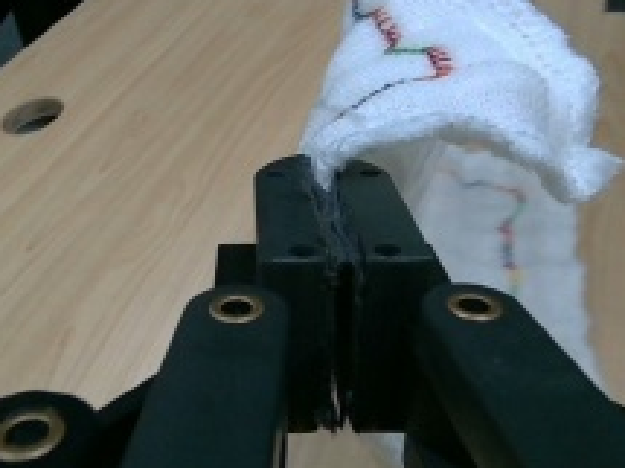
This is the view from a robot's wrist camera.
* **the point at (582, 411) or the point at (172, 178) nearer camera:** The point at (582, 411).
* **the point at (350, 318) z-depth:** 9 cm.
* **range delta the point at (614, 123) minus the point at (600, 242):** 7 cm.
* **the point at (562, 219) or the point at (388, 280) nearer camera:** The point at (388, 280).
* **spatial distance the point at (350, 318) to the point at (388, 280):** 1 cm.
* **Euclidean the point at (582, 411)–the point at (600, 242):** 29 cm.
